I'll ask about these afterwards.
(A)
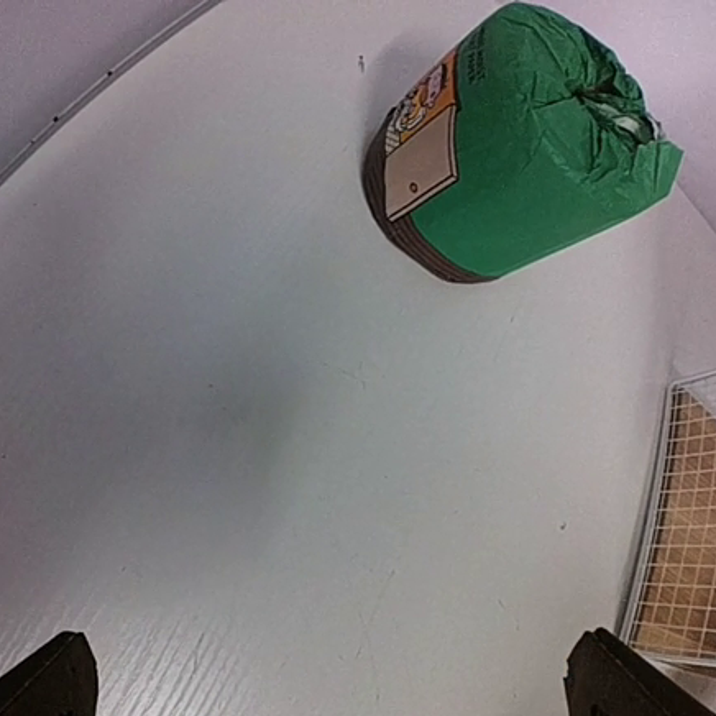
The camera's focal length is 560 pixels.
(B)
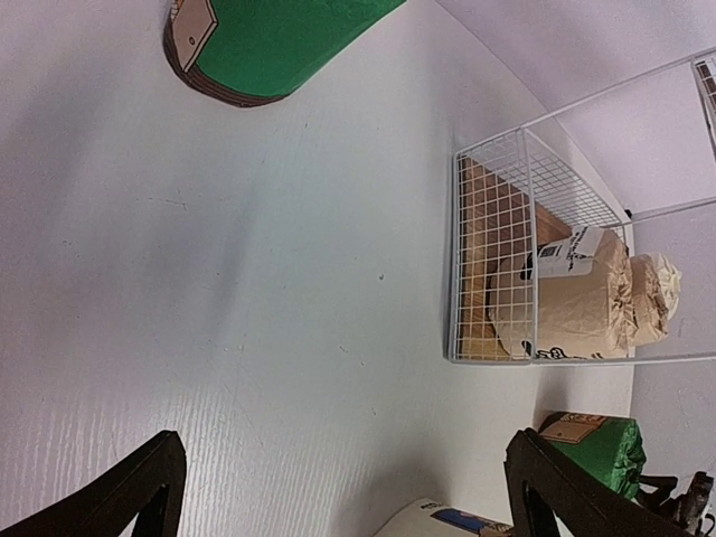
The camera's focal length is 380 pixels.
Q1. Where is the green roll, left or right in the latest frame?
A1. Right.

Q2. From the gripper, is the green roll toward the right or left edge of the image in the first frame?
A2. Right.

